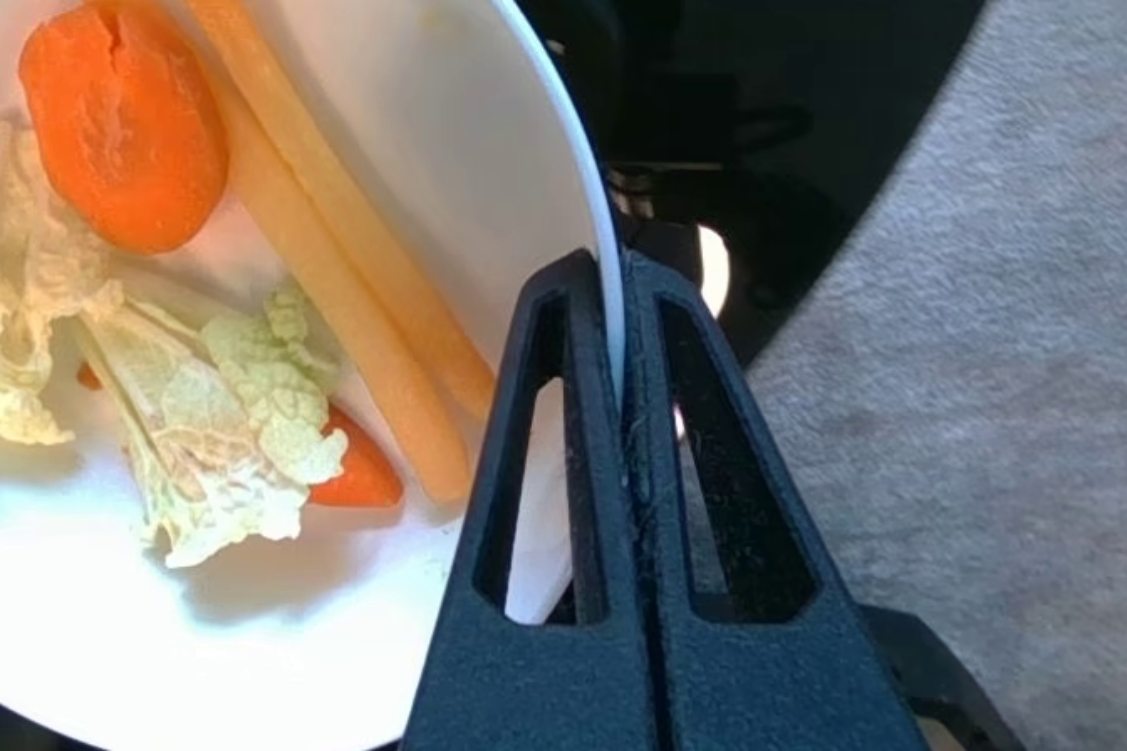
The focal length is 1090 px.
Prompt: Is the carrot slice too wide to be grasped by fingers that can open only to 5 cm? Answer yes or no.
Response: No

Prompt: Which horizontal direction should the carrot slice be moved so that it is in the centre of the image, not off to one side?
Response: Right

